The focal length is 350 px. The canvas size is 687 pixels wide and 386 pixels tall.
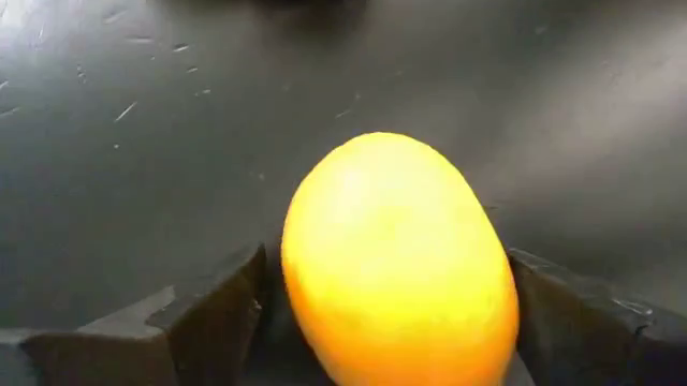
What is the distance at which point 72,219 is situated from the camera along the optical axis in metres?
0.114

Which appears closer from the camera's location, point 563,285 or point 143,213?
point 563,285

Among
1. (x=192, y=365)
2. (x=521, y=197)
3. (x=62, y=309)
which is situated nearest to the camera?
(x=192, y=365)

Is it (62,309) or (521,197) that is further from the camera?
(521,197)

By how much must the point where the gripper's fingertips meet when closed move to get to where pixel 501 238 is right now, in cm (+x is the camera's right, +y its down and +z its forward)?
(4.7, -0.4, 1.8)

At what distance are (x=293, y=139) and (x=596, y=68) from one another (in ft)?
0.439

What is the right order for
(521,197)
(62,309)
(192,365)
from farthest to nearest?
(521,197) → (62,309) → (192,365)

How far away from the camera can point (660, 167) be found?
0.141 m

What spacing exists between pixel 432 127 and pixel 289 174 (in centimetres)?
5.8

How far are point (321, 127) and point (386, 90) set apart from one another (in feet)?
0.099

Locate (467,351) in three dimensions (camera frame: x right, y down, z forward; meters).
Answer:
(0.026, 0.033, 0.075)

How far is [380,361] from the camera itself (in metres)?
0.076

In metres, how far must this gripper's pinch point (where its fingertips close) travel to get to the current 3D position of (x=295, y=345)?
0.040

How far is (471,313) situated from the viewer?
0.250 ft

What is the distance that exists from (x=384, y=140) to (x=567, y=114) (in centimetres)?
9.4

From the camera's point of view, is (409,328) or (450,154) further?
(450,154)

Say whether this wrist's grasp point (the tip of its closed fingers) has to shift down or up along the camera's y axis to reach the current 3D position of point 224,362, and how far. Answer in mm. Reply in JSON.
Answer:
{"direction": "down", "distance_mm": 19}

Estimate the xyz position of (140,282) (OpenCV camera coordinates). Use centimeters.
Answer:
(-6.7, 2.8, 11.2)

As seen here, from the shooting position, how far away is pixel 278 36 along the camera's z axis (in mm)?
137

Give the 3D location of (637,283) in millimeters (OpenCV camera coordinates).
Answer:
(109, 32, 129)

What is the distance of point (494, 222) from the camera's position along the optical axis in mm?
129

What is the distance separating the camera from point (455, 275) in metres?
0.078

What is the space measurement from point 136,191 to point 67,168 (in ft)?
0.082

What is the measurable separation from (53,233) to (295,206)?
0.085 metres

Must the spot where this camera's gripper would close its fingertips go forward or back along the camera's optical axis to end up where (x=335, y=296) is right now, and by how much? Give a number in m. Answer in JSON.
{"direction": "back", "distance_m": 0.030}

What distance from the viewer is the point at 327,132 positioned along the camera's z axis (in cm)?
13.0

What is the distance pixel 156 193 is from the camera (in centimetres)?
11.9
